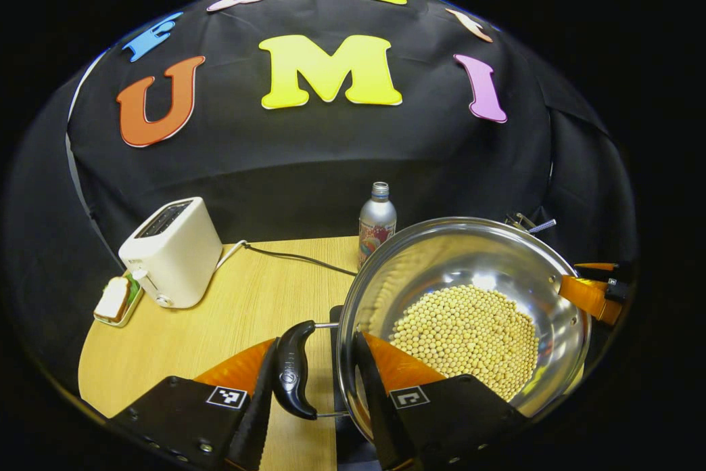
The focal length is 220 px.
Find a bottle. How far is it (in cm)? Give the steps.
Position in the image: (377, 227)
Opposite edges: (359, 224), (395, 225)
Size in the image = √((395 - 359)² + (225 - 224)²) = 36 px
Real size ≈ 5.6 cm
Distance = focal length · real size / size in the image = 220 · 5.6 / 36 = 34.2 cm
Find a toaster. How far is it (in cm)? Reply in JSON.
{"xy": [169, 252], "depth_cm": 27.7}
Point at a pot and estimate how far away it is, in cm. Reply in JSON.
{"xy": [452, 251], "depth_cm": 23.1}
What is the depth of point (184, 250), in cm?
31.8
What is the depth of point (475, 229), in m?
0.216
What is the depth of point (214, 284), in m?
0.390
